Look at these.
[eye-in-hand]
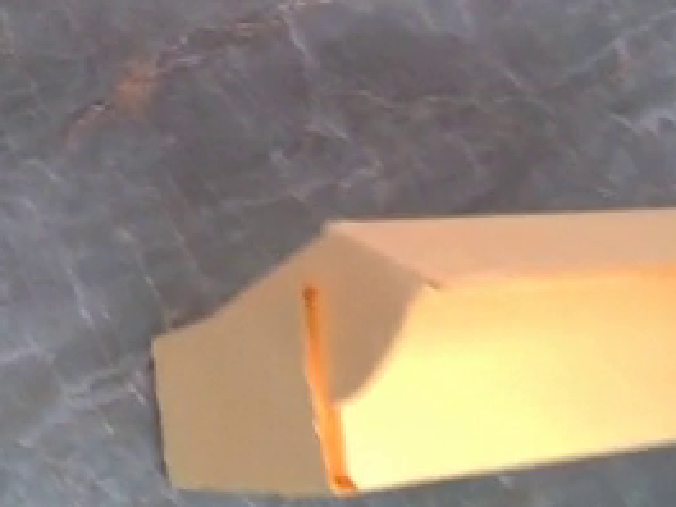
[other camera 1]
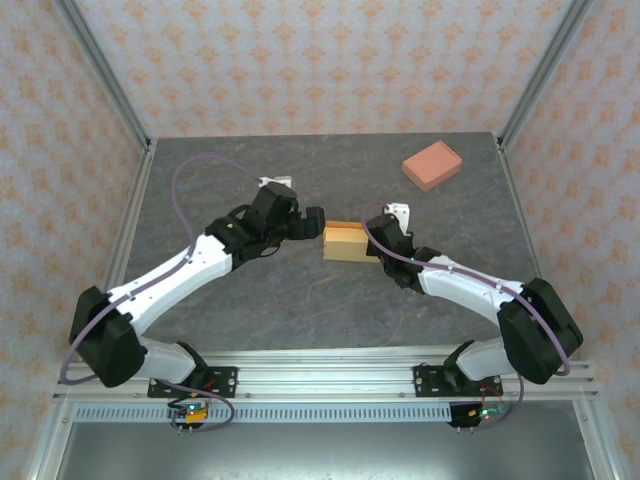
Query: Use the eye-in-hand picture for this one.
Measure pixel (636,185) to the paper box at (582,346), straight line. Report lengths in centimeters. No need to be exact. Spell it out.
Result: seventeen centimetres
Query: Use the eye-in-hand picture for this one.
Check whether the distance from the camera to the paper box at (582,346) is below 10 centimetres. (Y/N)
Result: N
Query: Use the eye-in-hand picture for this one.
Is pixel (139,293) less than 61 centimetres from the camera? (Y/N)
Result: Y
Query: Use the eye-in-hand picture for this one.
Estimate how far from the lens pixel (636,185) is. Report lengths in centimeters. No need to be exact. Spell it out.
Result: thirty-nine centimetres
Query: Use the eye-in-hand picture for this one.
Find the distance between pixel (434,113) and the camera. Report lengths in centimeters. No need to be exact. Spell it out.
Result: thirty-six centimetres
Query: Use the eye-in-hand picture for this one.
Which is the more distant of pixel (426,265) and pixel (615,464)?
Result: pixel (615,464)
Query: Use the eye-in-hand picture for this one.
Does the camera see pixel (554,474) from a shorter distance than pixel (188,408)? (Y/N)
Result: N
